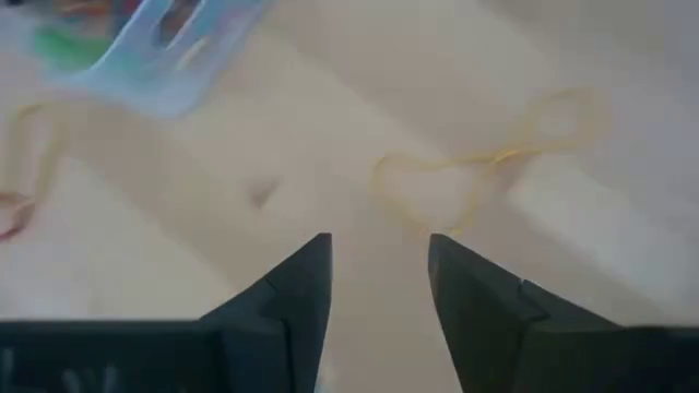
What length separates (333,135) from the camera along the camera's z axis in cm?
21.9

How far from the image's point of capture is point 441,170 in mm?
213

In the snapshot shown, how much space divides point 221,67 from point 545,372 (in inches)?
9.14

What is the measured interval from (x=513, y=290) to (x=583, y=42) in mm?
213

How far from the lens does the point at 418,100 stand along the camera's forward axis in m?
0.217

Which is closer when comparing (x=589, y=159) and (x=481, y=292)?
(x=481, y=292)

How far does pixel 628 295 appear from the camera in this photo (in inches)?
7.94

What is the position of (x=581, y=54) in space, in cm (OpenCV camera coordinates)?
(14.2, -8.6, 21.3)

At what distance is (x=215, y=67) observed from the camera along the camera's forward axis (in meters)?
0.226

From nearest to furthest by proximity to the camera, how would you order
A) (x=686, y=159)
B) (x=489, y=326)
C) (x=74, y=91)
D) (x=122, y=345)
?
(x=122, y=345)
(x=489, y=326)
(x=686, y=159)
(x=74, y=91)

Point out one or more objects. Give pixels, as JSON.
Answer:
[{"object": "tan band", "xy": [481, 159]}]

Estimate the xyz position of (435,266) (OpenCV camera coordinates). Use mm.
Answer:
(25, 20, 100)

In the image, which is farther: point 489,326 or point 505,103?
point 505,103

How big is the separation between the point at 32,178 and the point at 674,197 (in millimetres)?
395

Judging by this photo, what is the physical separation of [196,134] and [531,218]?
21.1cm

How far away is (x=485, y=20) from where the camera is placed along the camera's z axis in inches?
8.60

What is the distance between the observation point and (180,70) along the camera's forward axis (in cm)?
22.6

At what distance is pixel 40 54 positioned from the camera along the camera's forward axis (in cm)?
23.4
